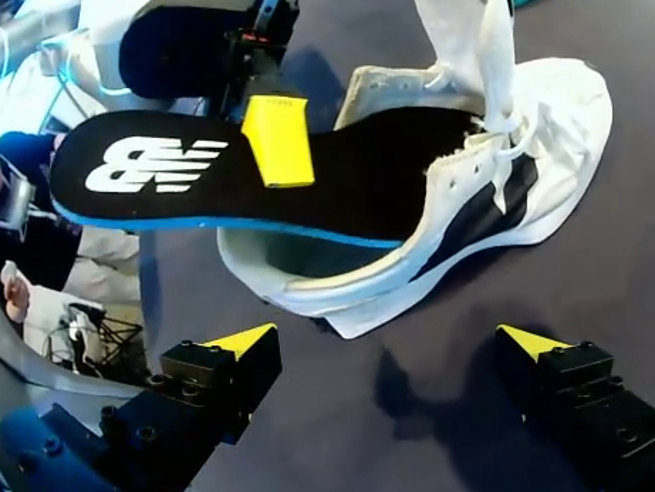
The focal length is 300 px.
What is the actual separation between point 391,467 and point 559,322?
0.16 metres

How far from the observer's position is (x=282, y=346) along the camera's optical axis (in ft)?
0.83

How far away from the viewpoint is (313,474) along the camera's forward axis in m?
0.20

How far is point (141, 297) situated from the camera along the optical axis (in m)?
0.41

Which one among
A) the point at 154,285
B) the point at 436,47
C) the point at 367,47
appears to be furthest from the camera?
the point at 154,285

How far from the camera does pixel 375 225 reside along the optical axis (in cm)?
13.3

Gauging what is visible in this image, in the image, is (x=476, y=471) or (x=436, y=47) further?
(x=476, y=471)

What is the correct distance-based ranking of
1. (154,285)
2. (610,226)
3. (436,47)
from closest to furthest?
(436,47)
(610,226)
(154,285)

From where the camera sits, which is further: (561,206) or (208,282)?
(208,282)

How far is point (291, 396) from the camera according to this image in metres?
0.23

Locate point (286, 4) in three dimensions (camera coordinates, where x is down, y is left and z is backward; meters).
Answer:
(-0.131, 0.031, -0.126)

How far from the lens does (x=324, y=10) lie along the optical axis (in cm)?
42.8

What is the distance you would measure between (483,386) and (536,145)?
157 millimetres

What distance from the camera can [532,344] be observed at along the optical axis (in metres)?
0.07

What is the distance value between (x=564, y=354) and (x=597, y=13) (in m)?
0.42

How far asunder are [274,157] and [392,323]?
14.7 centimetres

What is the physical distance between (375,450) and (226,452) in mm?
175

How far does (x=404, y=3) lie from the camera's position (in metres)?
0.33

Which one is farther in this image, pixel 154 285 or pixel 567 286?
pixel 154 285

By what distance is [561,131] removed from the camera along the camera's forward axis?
0.12 meters

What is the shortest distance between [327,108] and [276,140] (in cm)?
22.6

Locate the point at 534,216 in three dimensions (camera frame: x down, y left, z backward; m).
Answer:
(-0.016, -0.124, -0.148)

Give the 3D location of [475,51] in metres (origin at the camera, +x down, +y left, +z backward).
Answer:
(-0.096, -0.069, -0.111)
